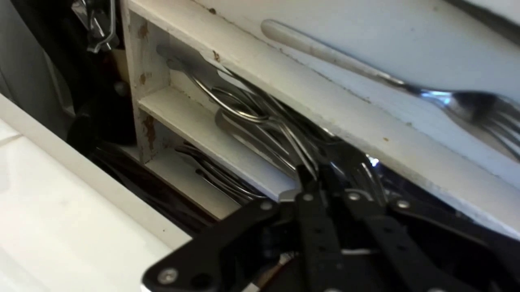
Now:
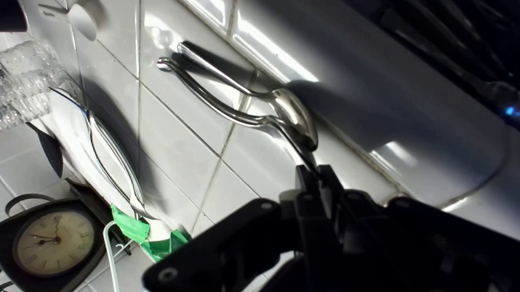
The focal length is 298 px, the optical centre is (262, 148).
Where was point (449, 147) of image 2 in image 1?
out of view
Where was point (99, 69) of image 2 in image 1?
out of view
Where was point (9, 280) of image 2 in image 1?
out of view
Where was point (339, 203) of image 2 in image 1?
on the gripper
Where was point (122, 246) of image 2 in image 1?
out of view
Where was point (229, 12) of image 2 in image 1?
out of view
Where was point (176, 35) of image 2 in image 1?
out of view
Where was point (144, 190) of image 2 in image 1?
out of view
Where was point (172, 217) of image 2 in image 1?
out of view
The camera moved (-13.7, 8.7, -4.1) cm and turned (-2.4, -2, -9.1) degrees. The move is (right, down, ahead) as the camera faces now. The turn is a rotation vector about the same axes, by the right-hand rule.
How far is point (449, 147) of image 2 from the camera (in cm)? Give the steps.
Match in image 1: out of view, so can't triangulate
Depth by eye ≈ 14.2 cm
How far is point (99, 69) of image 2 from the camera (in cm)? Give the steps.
Match in image 1: out of view, so can't triangulate
Depth by eye ≈ 33.2 cm
